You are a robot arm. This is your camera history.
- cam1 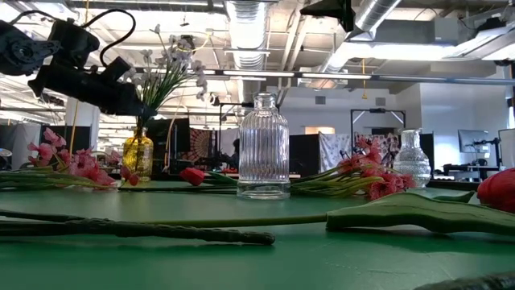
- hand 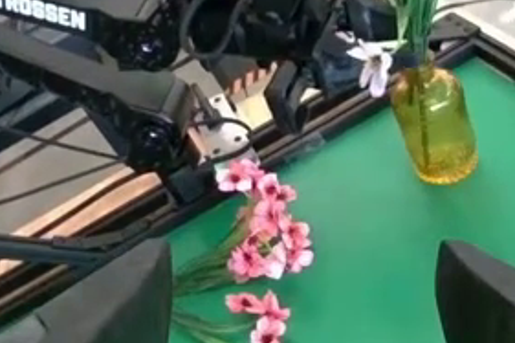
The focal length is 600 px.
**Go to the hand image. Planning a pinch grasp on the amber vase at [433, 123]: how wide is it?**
Looks like 6.3 cm.

